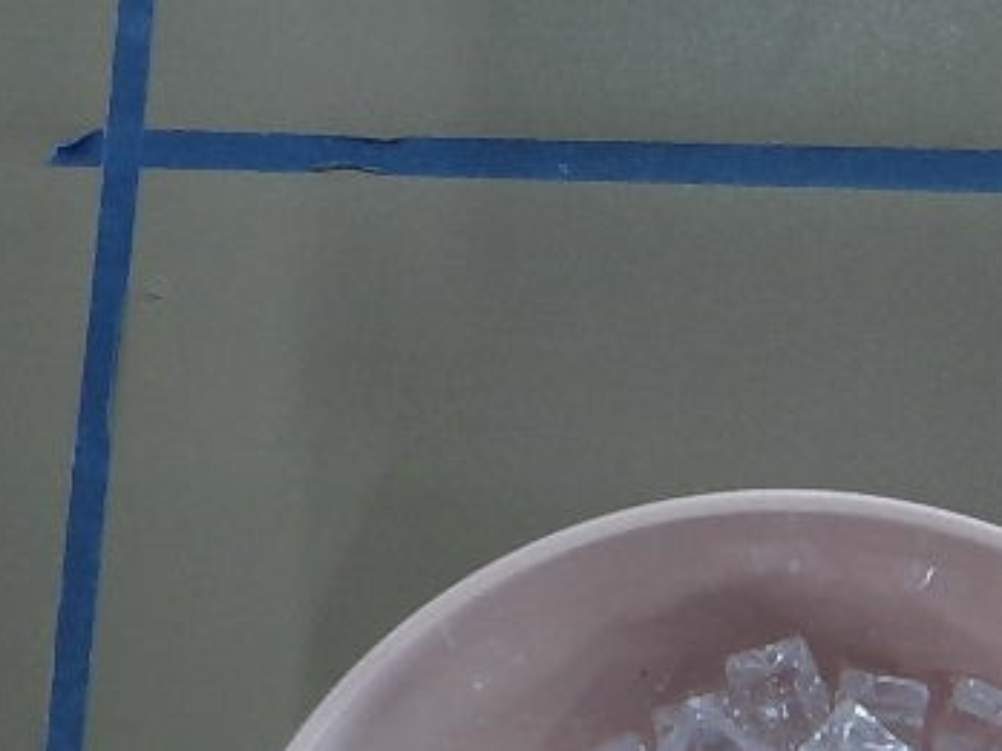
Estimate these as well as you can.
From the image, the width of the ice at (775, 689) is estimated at 2 centimetres.
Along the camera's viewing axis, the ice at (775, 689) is 29 centimetres out.
